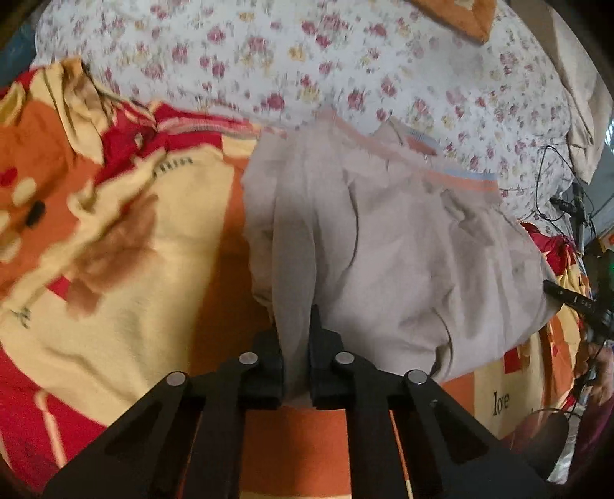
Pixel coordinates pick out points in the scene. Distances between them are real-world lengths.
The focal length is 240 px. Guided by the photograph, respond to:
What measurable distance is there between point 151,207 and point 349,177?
0.167 meters

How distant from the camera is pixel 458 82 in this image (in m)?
0.270

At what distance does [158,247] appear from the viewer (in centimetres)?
14.6

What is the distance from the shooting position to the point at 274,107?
0.894ft

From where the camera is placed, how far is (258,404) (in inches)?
2.59

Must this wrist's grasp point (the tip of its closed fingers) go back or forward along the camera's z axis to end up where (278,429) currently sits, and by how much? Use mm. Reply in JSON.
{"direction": "back", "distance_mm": 22}

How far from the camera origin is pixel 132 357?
0.104 metres

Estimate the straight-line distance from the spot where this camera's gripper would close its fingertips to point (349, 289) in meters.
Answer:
0.034

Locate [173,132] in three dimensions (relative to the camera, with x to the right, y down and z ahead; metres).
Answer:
(-0.156, -0.151, 0.246)

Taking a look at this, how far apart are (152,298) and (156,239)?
0.140ft

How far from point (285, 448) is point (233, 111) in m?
0.357

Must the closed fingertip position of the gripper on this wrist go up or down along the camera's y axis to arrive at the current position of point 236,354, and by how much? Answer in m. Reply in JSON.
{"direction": "down", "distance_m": 0.027}

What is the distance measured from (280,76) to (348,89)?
0.094 meters

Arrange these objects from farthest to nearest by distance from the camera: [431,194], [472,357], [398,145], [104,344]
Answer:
[398,145]
[431,194]
[472,357]
[104,344]

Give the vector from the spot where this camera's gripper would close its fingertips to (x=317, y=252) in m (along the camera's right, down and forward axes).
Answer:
(0.014, -0.034, 0.011)

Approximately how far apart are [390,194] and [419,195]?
42 millimetres

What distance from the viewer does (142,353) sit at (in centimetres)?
10.9

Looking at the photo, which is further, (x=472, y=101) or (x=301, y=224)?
(x=472, y=101)

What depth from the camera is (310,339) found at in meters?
0.091

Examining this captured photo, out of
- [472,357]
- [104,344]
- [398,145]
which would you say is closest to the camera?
[104,344]

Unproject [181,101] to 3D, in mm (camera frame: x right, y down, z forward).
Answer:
(-157, -206, 251)

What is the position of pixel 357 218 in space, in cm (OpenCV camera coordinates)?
(4.4, -2.3, 16.3)

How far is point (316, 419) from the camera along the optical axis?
0.116m

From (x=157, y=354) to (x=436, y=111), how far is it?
1.485ft

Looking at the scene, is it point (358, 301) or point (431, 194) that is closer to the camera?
point (358, 301)

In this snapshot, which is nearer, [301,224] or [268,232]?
[301,224]

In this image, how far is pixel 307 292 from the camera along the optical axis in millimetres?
108
